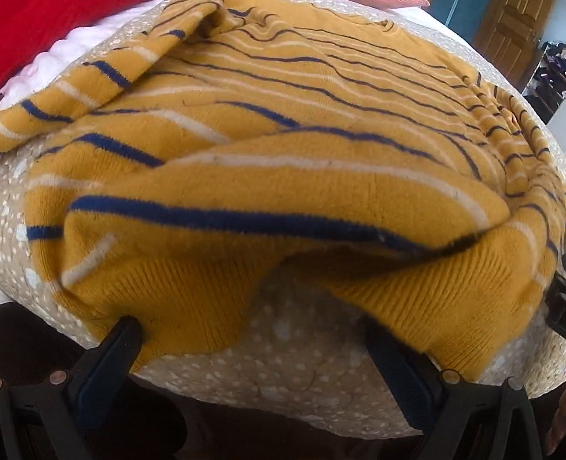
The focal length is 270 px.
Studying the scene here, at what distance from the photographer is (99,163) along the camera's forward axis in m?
0.08

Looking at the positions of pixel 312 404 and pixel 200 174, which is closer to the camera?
pixel 200 174

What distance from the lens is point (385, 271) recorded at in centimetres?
7.0

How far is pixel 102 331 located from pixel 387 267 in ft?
0.39

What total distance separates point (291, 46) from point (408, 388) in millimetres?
228

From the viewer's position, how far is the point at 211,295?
0.268 feet

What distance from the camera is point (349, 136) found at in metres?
0.08

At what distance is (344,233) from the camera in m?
0.06

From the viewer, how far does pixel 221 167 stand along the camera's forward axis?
70mm

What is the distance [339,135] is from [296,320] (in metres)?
0.07

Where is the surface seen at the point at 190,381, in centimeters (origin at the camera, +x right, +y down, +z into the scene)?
(-4.4, 7.5, 11.1)

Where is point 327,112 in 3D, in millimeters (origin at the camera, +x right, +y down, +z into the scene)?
(28, -70, 147)

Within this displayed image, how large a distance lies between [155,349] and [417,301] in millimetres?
100

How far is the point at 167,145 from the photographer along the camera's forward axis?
0.09 m

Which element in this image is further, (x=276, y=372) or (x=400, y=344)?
(x=276, y=372)

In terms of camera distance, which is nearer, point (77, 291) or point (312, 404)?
point (77, 291)

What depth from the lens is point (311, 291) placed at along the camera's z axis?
0.10 m

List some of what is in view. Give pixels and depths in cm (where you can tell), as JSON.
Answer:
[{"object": "long red pillow", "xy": [19, 24]}, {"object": "mustard-yellow sweater", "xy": [258, 133]}, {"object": "beige quilt", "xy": [293, 353], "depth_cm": 10.1}]
